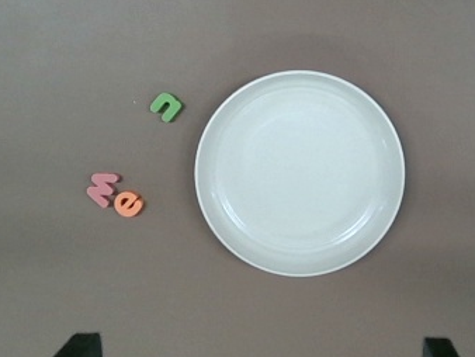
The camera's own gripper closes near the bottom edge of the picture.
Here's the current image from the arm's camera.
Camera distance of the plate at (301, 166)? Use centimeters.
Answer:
53.1
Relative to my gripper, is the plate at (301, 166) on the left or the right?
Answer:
right
